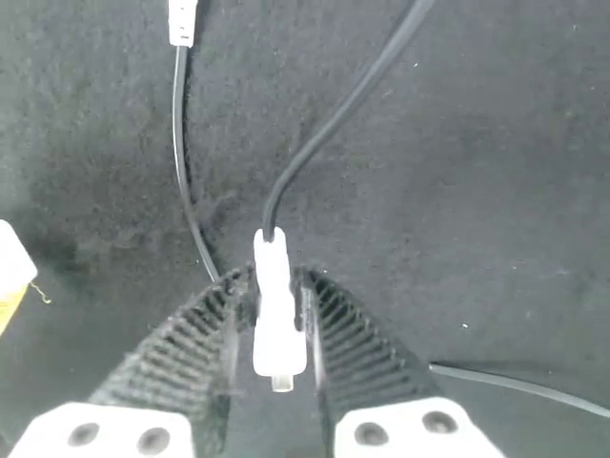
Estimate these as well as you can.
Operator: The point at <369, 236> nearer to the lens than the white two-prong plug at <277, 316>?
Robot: nope
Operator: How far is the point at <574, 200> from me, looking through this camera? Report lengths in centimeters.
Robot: around 19.9 centimeters
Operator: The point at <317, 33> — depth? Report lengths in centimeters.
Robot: around 18.6 centimeters
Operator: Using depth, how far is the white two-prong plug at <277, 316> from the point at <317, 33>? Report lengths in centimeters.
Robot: around 12.4 centimeters
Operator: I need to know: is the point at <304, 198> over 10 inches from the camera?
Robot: nope
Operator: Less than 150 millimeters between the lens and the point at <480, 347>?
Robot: nope
